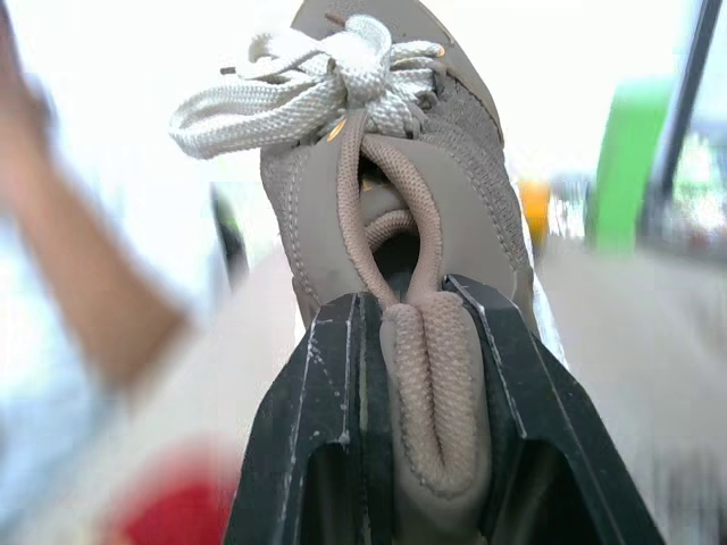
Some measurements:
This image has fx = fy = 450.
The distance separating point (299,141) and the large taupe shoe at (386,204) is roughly 3.0 centimeters.
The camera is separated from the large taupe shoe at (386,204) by 10.5 centimeters.
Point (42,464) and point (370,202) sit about 44.2 centimeters from each other.
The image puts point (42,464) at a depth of 38.7 centimeters.
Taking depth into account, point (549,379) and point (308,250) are 5.7 centimeters apart.
